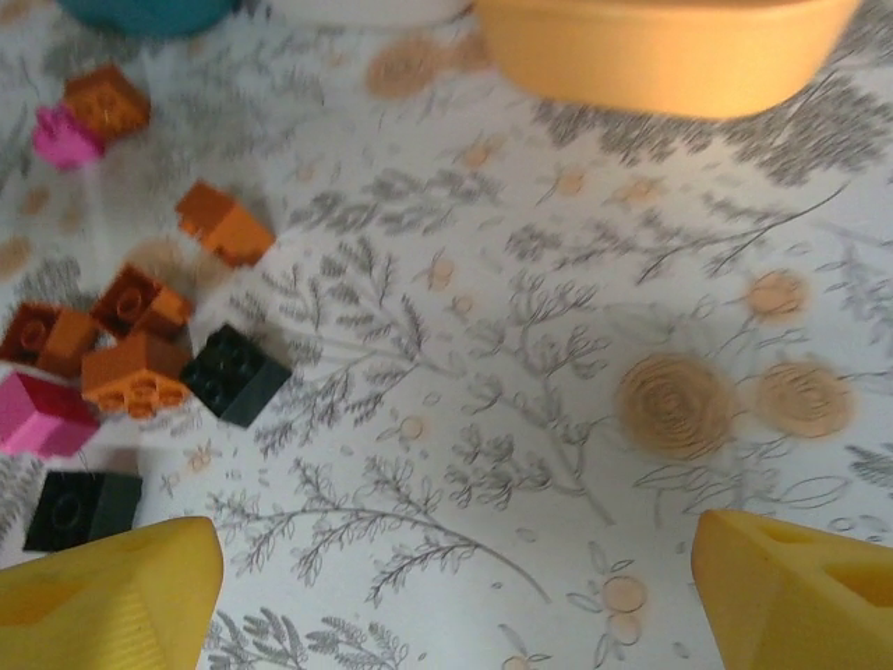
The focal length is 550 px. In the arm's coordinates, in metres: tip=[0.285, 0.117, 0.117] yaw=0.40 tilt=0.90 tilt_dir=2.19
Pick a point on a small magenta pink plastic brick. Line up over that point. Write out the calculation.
Small magenta pink plastic brick: pixel (48, 422)
Going straight down, the gripper lands at: (536, 562)
Offset right in the image: about -0.200 m
Offset up in the image: about 0.059 m
Image right, in the arm's axes = (cos(yaw), sin(yaw)) = (cos(0.40), sin(0.40)) = (0.921, 0.389)
Image up, in the arm's axes = (-sin(yaw), cos(yaw)) = (-0.389, 0.921)
Move = offset right * image right + offset up * image up = -0.200 * (0.921, 0.389) + 0.059 * (-0.389, 0.921) = (-0.207, -0.023) m
Target = tip + move = (0.285, 0.117) + (-0.207, -0.023) = (0.078, 0.094) m
Distance to move = sqrt((-0.207)^2 + (-0.023)^2) = 0.208 m
Lined up before moving (within 0.02 m)? 0.208 >= 0.02, so no
